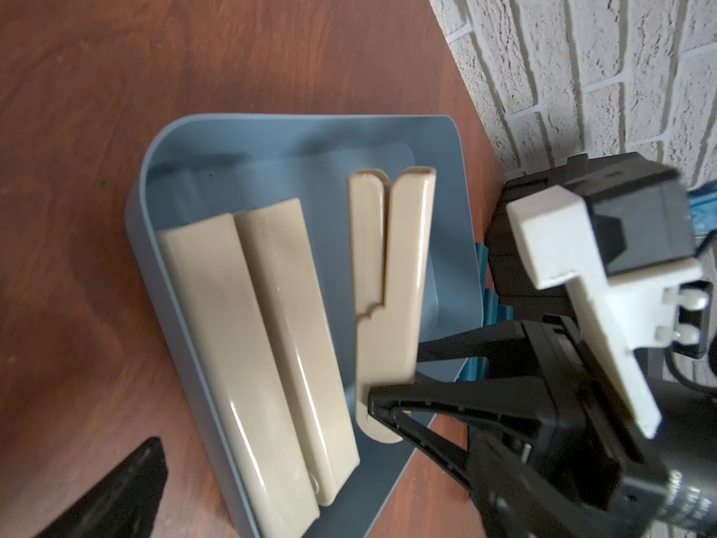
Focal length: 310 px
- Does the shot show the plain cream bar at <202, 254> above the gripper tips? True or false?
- True.
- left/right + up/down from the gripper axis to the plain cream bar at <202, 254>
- To center the plain cream bar at <202, 254> on the tool axis, the gripper moves 39 mm to the left and 45 mm up.
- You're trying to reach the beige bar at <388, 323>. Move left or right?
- My answer: right.
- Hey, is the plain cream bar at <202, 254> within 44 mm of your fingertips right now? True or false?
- false
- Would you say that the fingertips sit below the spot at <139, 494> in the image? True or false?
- False.
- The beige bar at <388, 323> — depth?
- The beige bar at <388, 323> sits about 144 mm away.
